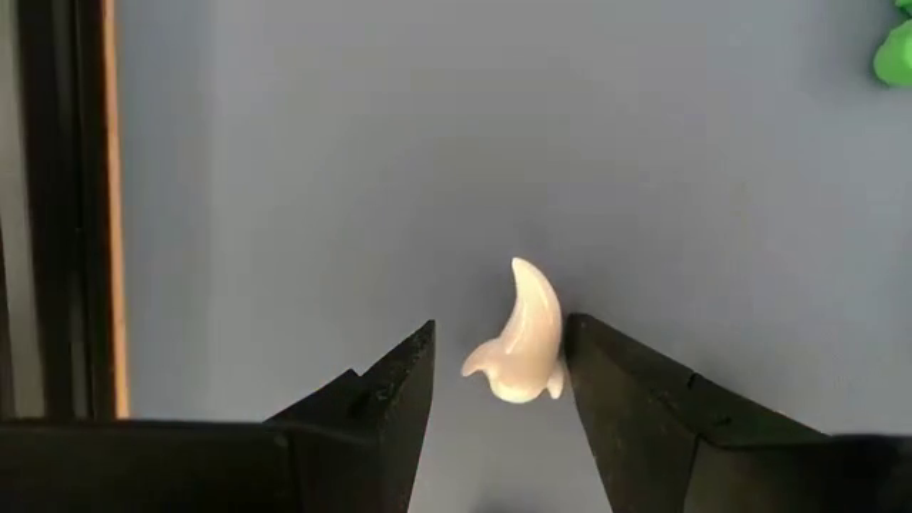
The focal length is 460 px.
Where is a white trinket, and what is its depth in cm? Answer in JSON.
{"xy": [523, 339], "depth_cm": 10.0}
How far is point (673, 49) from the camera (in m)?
0.092
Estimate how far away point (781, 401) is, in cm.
10.3
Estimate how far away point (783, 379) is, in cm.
10.2
